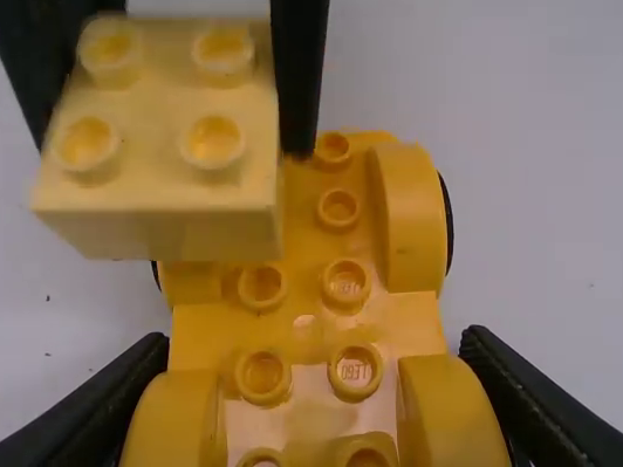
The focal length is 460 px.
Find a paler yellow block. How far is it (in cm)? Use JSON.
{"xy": [161, 157], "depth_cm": 6.1}
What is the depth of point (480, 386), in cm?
6.8
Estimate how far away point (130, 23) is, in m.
0.07
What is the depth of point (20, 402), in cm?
9.7
